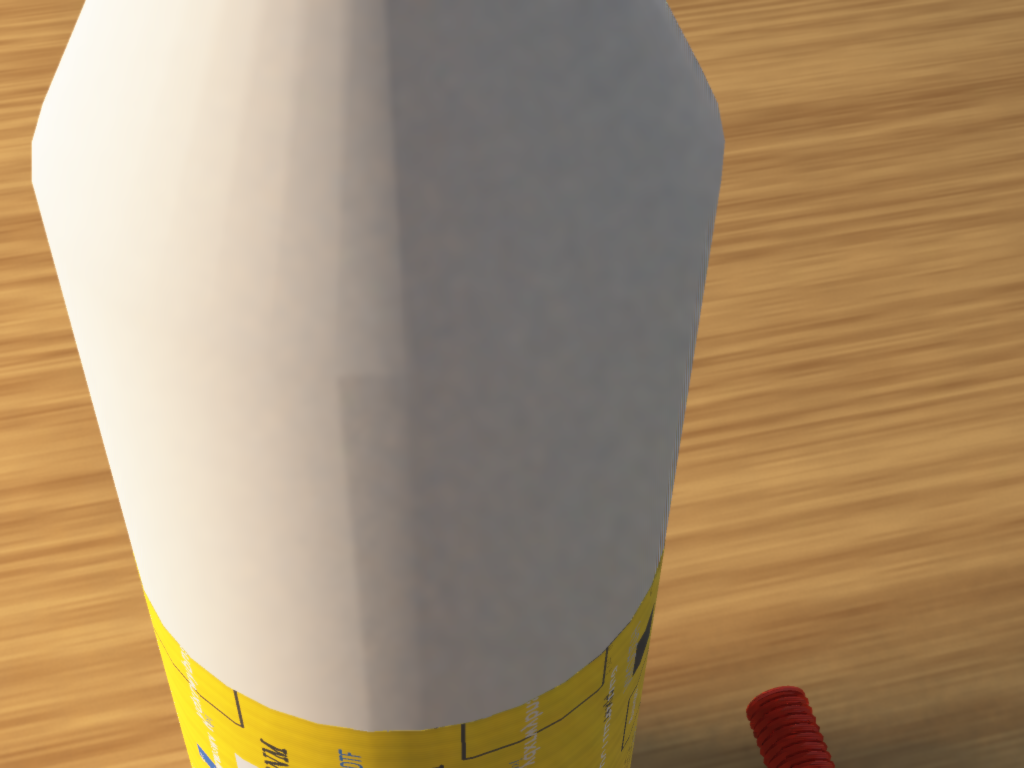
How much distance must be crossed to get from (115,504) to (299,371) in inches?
11.60

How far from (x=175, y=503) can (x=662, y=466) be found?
6.7 centimetres

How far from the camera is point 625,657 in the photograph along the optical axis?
0.249 meters

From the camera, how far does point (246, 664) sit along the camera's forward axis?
22.4 cm

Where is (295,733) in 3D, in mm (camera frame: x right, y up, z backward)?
(-32, -52, -233)

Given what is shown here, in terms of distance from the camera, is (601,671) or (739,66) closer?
(601,671)

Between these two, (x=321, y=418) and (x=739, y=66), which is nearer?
(x=321, y=418)

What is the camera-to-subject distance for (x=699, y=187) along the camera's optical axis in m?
0.188

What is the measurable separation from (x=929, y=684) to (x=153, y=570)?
0.254 meters

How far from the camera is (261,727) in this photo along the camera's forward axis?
0.776 ft

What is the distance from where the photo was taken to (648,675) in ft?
1.359

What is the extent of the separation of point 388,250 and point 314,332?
0.041 feet

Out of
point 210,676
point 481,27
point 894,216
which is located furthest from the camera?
point 894,216

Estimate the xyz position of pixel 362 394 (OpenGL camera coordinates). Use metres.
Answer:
(-0.017, -0.001, -0.173)

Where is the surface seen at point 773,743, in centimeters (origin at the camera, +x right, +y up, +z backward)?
(6.3, -8.7, -37.7)

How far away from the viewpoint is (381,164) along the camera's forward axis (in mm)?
163

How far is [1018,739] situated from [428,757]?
0.738 feet

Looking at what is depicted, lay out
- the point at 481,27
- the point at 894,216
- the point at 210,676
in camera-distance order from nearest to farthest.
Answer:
1. the point at 481,27
2. the point at 210,676
3. the point at 894,216

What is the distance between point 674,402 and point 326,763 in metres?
0.079

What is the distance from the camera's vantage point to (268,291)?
168 millimetres

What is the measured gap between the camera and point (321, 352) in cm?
17.0

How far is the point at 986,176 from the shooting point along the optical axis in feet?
1.818
